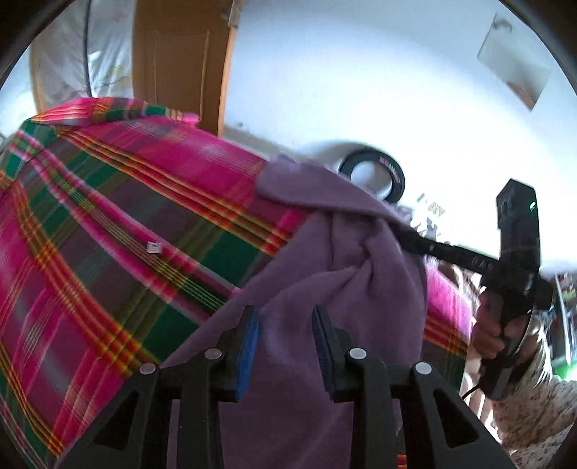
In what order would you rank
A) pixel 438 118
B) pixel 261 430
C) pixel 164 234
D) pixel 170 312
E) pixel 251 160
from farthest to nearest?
pixel 438 118 > pixel 251 160 > pixel 164 234 > pixel 170 312 > pixel 261 430

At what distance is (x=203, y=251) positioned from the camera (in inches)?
6.49

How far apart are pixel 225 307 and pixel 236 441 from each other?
0.090 m

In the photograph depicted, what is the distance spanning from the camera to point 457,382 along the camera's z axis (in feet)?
0.488

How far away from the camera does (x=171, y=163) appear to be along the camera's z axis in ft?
0.675

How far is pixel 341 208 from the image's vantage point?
0.204 metres

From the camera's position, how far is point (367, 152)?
41.60 inches

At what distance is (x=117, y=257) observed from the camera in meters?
0.143

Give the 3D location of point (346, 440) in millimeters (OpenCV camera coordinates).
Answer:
(41, 127, 107)

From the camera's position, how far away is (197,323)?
137 millimetres

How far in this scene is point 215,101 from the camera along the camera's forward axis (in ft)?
2.947

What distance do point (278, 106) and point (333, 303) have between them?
4.309ft

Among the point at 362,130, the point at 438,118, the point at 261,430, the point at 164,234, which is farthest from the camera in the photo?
the point at 362,130

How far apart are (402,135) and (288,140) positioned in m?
0.688

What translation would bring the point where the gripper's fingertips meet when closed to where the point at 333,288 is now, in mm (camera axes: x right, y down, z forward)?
(34, -10, 25)

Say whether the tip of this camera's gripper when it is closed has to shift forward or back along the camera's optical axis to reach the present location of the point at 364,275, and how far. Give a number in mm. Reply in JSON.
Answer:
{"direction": "forward", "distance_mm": 36}

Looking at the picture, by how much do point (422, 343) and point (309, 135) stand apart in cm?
128.8

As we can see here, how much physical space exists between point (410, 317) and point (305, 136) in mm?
1299

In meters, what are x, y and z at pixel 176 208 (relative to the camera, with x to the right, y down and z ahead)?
(-0.098, -0.041, 0.179)

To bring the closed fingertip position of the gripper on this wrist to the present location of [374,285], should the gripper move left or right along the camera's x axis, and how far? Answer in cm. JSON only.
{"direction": "right", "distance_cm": 6.9}

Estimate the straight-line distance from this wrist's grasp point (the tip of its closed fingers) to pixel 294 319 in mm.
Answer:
12

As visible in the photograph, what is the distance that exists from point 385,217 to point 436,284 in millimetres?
99

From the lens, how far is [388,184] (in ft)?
3.819

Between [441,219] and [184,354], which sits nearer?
[184,354]

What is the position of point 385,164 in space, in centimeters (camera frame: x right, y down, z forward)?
(53.7, -48.4, 105.1)

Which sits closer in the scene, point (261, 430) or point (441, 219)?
point (261, 430)

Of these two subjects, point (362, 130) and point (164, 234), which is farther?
point (362, 130)
